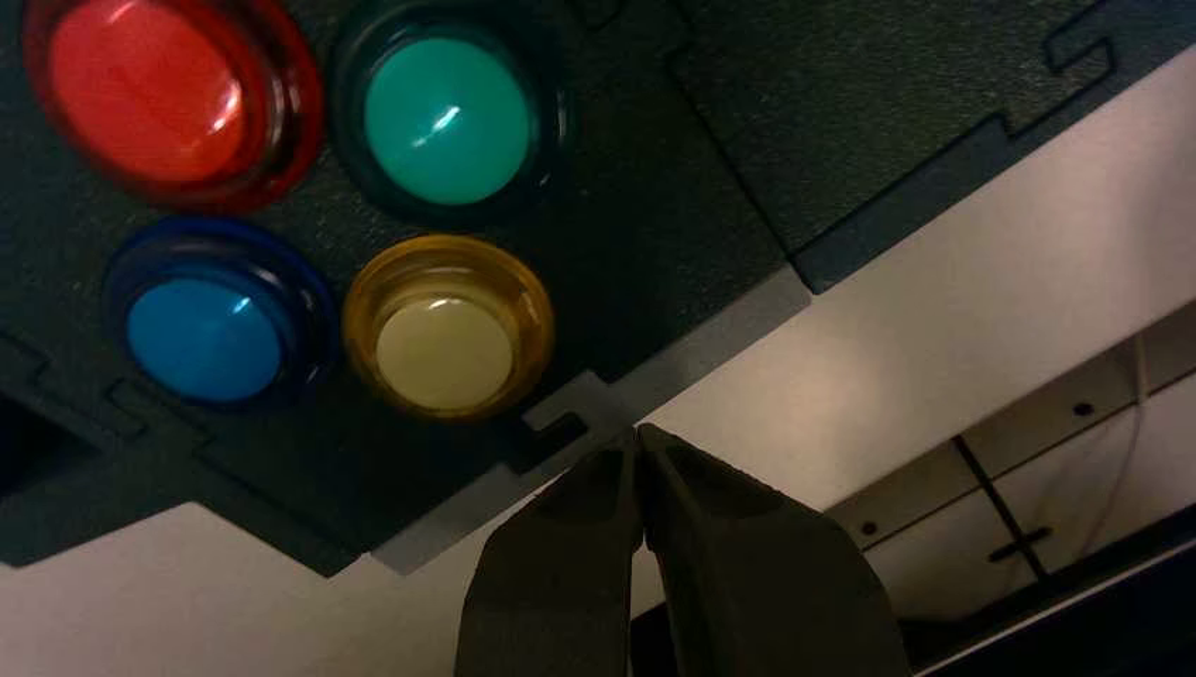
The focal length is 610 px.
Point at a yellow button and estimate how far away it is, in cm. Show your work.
Position in the image: (446, 302)
Edges: (343, 327), (552, 327)
Apparent size = 552 - 343 = 209 px
Physical size ≈ 3.2 cm
Depth = focal length * physical size / apparent size = 610 * 3.2 / 209 = 9.3 cm
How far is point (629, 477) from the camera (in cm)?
10.6
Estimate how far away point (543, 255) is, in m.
0.093
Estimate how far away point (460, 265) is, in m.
0.089
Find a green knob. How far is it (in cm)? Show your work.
Position in the image: (450, 119)
Edges: (381, 164), (514, 76)
Apparent size = sqrt((514 - 381)^2 + (164 - 76)^2) = 159 px
Physical size ≈ 2.0 cm
Depth = focal length * physical size / apparent size = 610 * 2.0 / 159 = 7.7 cm
